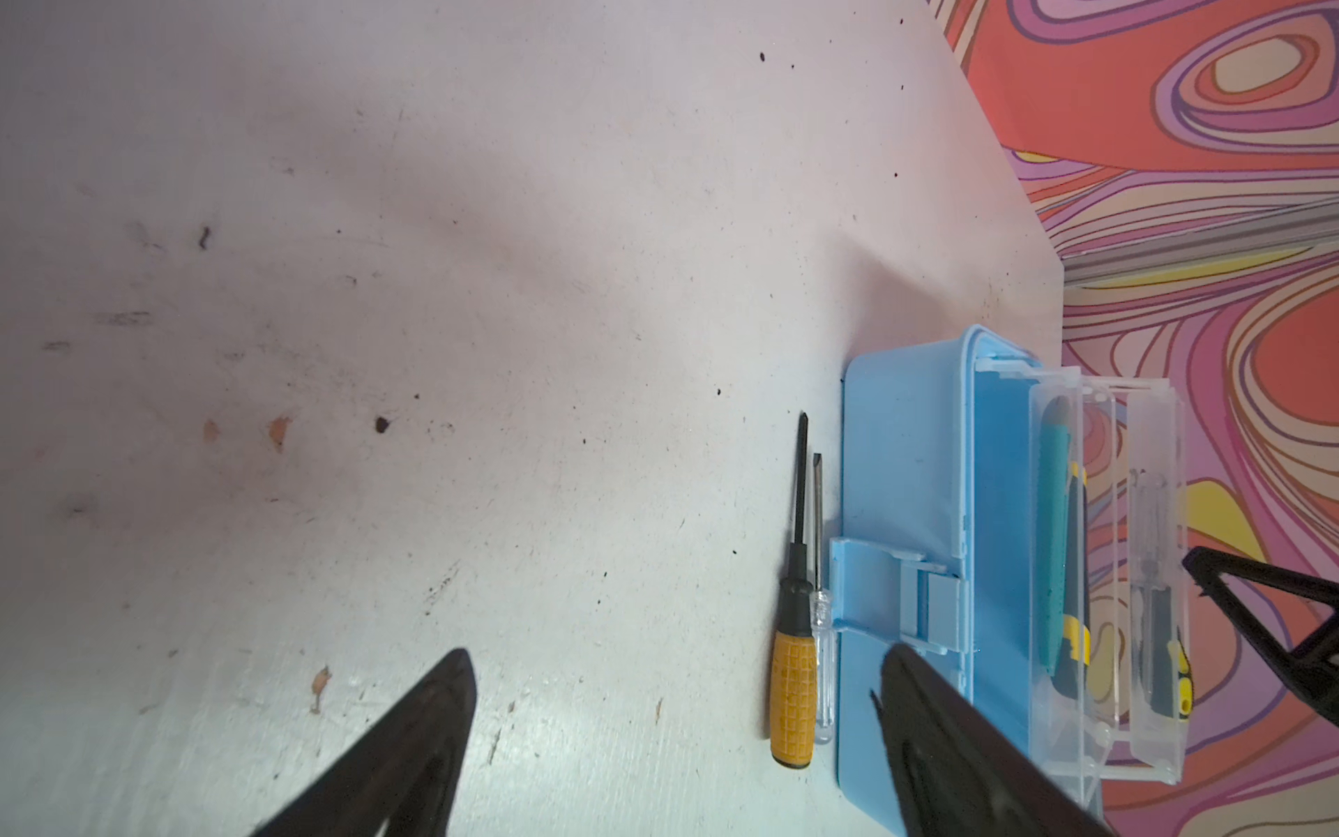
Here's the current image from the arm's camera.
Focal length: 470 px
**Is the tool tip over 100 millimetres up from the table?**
no

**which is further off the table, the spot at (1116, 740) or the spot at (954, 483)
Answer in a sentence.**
It's the spot at (1116, 740).

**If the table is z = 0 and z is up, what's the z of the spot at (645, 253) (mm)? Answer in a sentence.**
Its height is 0 millimetres.

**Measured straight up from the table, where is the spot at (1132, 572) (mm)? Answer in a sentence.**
Its height is 108 millimetres.

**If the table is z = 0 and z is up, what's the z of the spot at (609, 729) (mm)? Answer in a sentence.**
Its height is 0 millimetres.

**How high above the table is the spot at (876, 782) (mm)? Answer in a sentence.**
It's 27 millimetres up.

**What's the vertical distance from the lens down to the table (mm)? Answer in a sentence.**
It's 156 millimetres up.

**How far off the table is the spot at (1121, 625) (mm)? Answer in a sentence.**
Its height is 103 millimetres.

